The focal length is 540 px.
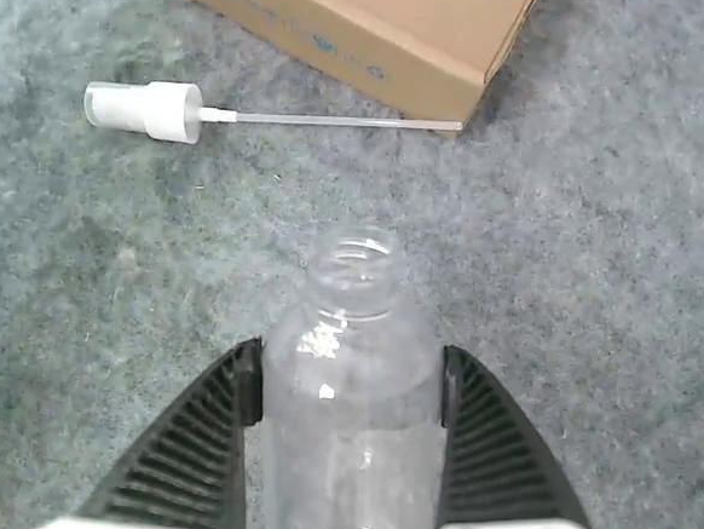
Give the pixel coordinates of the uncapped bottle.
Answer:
(355, 274)

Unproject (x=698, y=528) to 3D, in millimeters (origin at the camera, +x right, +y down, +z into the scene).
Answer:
(146, 111, 223)

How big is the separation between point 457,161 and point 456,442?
16.0cm

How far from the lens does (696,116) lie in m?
0.24

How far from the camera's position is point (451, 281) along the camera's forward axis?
0.23 m

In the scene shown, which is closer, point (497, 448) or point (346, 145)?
point (497, 448)

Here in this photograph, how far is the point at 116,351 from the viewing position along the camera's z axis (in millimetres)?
226

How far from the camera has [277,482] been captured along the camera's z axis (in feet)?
0.48

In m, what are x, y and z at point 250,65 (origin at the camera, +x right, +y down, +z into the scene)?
(-0.044, -0.087, 0.243)

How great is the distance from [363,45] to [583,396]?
0.550ft

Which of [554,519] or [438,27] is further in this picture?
[438,27]

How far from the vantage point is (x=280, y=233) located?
233mm

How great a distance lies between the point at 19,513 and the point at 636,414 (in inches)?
10.06

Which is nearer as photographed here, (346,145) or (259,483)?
(259,483)

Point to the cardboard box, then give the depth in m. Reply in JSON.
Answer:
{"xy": [369, 44], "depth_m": 0.194}

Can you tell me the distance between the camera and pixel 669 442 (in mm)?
227

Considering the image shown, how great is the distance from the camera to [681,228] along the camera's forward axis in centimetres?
23.8

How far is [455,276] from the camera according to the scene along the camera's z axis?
233 mm

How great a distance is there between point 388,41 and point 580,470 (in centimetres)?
18.5
